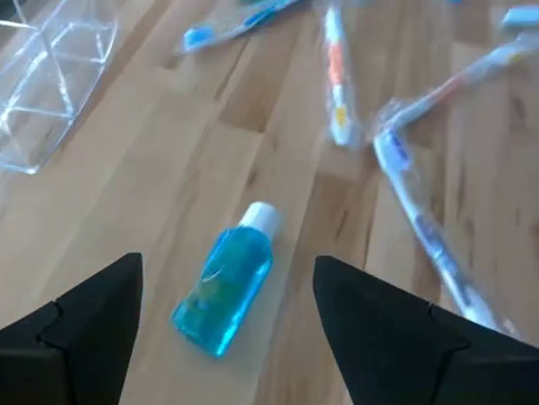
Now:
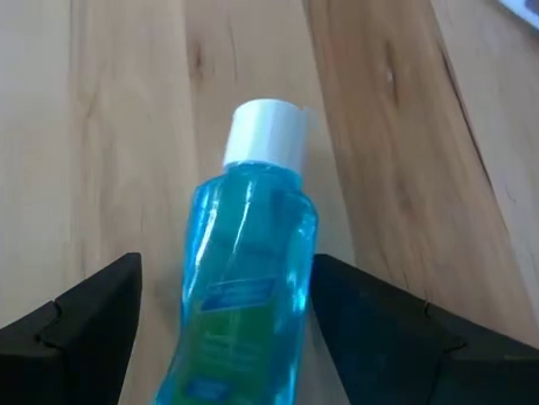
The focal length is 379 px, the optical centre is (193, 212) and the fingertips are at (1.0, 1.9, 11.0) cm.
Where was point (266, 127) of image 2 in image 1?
[261, 215]
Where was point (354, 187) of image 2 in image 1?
[296, 267]
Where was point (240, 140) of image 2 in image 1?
[249, 217]
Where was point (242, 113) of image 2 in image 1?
[253, 206]
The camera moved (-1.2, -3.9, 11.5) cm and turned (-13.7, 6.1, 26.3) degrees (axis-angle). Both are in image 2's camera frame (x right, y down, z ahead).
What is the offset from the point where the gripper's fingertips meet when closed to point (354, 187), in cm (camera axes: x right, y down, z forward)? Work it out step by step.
Match in image 1: (296, 267)
Lens distortion: small
With the camera's turn undone = (296, 267) rotated by (13.7, -6.1, -26.3) degrees = (249, 137)
Disparity in x = 249 - 354 = -105 px
Pixels from centre = 249 - 193 = 56 px
Depth = (focal length · move right - pixels from centre · move ahead) / disparity = (379 · (-1.2) - 56 · 11.5) / (-105) = (-454.8 - 644) / (-105) = -1098.8 / (-105) = 10.5 cm
Right of the camera = (x - centre x) · depth / focal length = (354 - 193) · 10.5 / 379 = 4.5 cm
Down from the camera = (y - centre y) · depth / focal length = (187 - 212) · 10.5 / 379 = -0.7 cm
From the fingertips = (right, down, depth) - fingertips = (4.5, -0.7, 10.5) - (1.0, 1.9, 11.0) = (3.5, -2.6, -0.5) cm
Between the fingers? no
